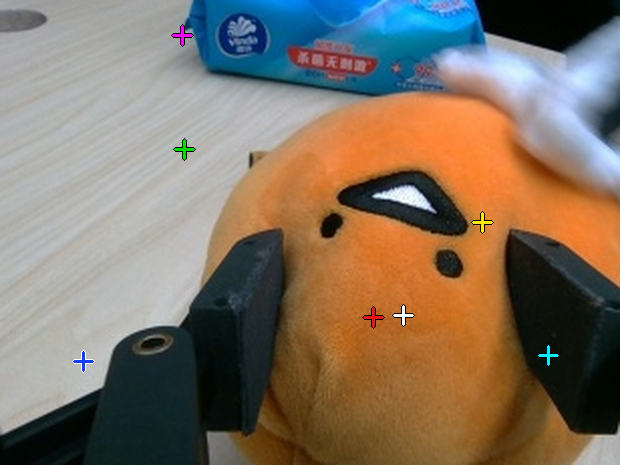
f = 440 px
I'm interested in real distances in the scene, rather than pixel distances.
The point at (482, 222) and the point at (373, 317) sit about 0.032 m from each other.
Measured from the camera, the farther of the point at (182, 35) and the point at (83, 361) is the point at (182, 35).
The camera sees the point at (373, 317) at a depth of 0.082 m.
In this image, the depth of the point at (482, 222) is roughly 0.090 m.
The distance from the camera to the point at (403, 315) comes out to 0.082 m.
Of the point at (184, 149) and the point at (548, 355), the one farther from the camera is the point at (184, 149).
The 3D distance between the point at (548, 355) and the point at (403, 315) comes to 0.027 m.
